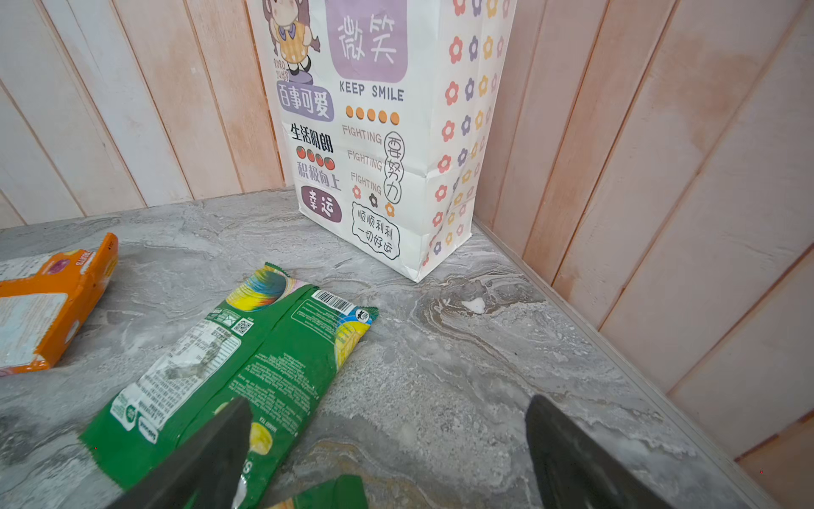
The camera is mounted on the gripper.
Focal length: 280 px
The green pouch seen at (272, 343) lands on which side, left or right, if the image is flipped top-to-bottom? left
Which half of a non-mirrored copy of this photo contains the green pouch, left or right? left
